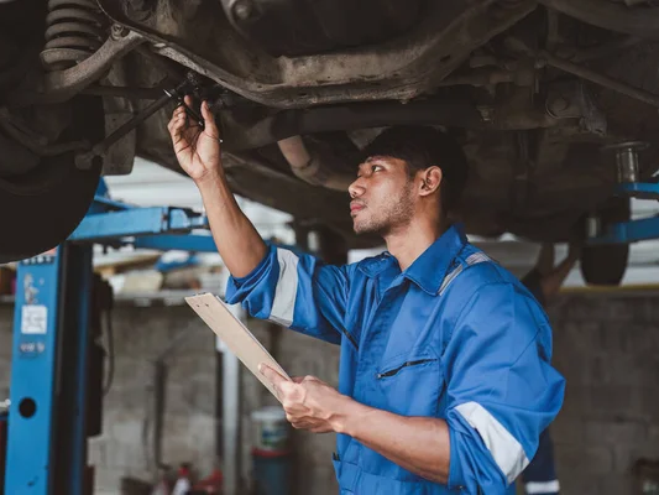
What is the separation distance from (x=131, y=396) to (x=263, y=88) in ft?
12.7

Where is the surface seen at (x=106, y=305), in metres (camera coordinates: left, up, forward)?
(0.87, -0.23, 2.51)

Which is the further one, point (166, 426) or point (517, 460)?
point (166, 426)

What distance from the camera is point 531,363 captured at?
3.38 feet

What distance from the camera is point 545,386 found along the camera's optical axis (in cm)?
103

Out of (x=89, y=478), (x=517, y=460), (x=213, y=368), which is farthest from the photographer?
(x=213, y=368)

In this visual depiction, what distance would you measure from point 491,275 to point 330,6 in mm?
560

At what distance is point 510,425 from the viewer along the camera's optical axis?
98cm

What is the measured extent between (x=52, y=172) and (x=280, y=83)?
0.62m

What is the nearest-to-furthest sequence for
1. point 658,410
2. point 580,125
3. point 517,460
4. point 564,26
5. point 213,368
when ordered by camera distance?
point 517,460
point 564,26
point 580,125
point 658,410
point 213,368

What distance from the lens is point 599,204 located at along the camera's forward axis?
2.48 m

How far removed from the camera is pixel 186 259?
436 centimetres

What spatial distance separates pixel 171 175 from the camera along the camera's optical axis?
471 cm

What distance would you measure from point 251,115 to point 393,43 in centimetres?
56

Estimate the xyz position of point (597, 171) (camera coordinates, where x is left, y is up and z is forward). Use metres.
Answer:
(-0.85, 0.24, 2.02)

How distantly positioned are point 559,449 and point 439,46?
3.48m

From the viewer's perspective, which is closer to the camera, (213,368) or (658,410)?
(658,410)

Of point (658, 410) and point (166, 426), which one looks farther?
point (166, 426)

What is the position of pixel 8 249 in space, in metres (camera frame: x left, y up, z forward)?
(0.70, 0.00, 1.39)

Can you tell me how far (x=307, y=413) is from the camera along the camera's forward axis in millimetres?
1021

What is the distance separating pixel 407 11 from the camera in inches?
41.2

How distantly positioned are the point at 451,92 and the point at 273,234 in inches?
131

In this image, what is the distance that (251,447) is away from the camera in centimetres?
439
